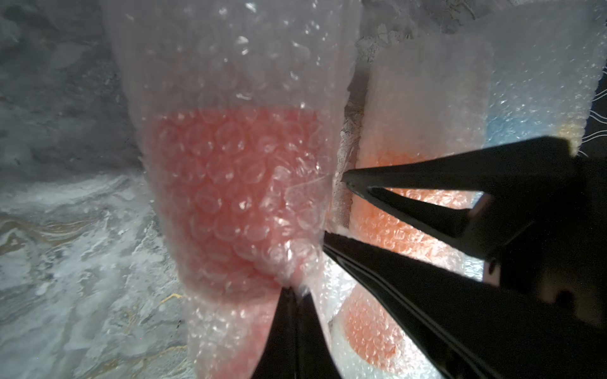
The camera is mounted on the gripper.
Prompt: Which vertical adjustment, up or down in the camera picture, aims the jaws straight at the bubble wrap at (547, 38)?
Options: down | up
Response: up

Prompt: Is the bubble wrap at (547, 38) still farther away than 0.18 m along the line the tool tip is pointing?
Options: No | Yes
Response: No

Prompt: gripper has to go left to reach the bubble wrap at (547, 38)?
Options: No | Yes
Response: No

